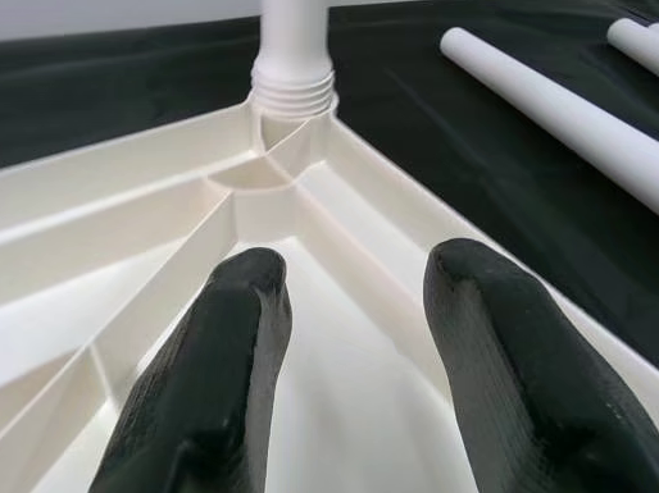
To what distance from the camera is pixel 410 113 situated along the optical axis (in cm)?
40.9

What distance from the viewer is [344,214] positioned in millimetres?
279

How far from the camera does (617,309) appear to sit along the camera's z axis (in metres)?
0.27

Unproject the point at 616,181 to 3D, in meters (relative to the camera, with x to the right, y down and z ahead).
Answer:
(0.185, -0.042, 0.342)

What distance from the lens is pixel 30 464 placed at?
168mm

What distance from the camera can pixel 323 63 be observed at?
0.899 ft

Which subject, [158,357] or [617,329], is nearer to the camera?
[158,357]

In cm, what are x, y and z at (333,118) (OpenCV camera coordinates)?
(0.2, -7.2, 29.2)

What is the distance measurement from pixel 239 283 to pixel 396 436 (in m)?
0.14

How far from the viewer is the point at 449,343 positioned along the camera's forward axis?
9.0 cm

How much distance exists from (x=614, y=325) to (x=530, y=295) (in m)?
0.22

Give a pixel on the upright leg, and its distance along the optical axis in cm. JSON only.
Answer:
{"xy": [291, 1], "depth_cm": 24.7}

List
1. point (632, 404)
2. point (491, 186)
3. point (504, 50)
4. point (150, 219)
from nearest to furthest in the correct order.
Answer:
point (632, 404)
point (150, 219)
point (491, 186)
point (504, 50)

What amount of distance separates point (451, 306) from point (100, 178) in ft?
0.72

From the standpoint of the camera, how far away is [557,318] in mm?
71

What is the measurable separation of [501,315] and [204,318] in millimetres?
40

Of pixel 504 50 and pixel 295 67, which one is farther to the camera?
pixel 504 50

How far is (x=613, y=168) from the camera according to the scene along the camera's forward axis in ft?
1.11
